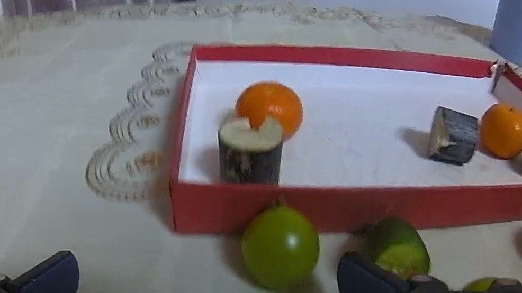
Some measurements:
**Question:** Which of the red tray at (356, 165) or the shallow red-walled cardboard tray at (203, 208) is the shorter distance from the camera?
**Answer:** the shallow red-walled cardboard tray

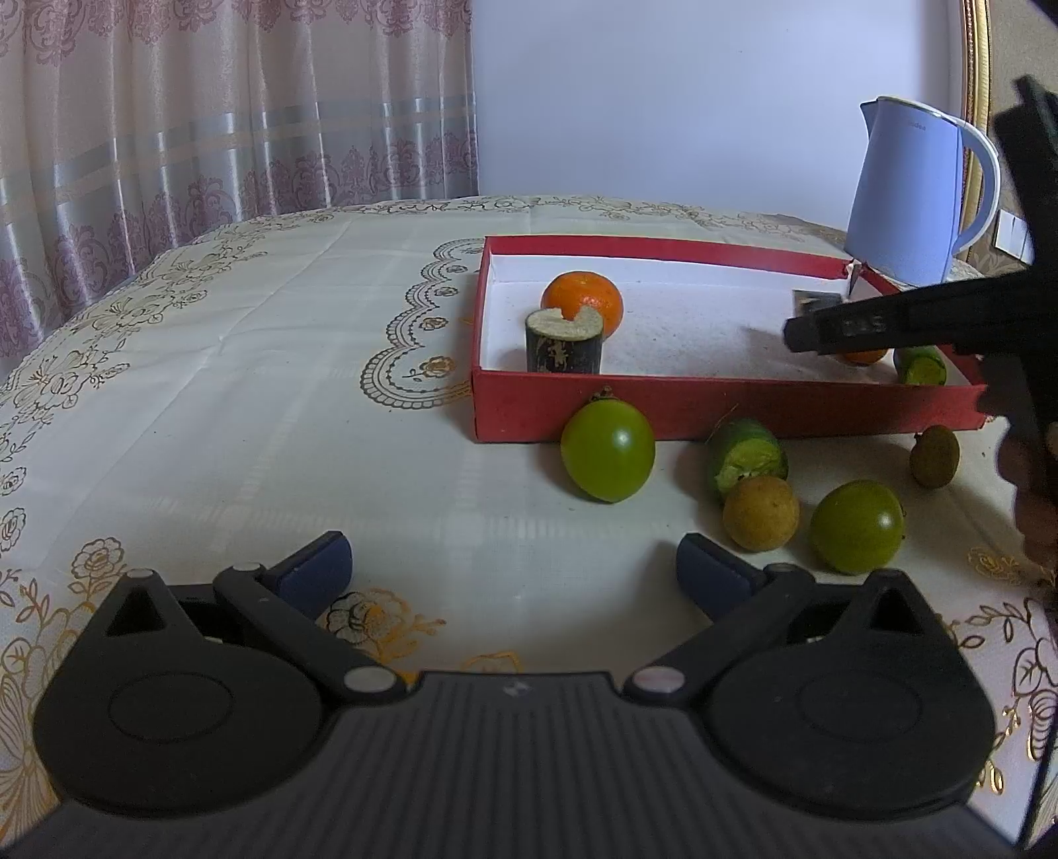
**Question:** Which of the shallow red-walled cardboard tray at (516, 407) or the green tomato at (608, 443) is the shorter distance from the camera?
**Answer:** the green tomato

